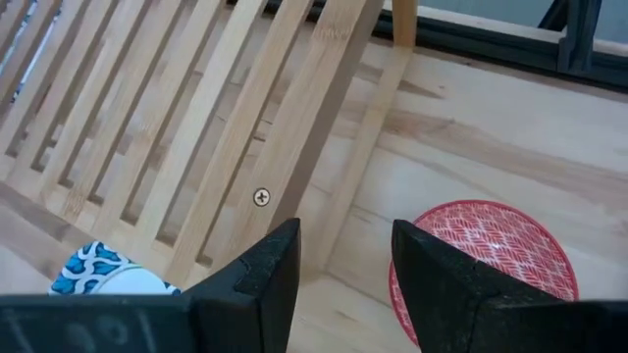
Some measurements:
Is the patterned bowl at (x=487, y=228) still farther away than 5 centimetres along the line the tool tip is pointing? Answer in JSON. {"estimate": true}
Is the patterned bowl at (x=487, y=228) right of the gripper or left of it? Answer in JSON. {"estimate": "right"}
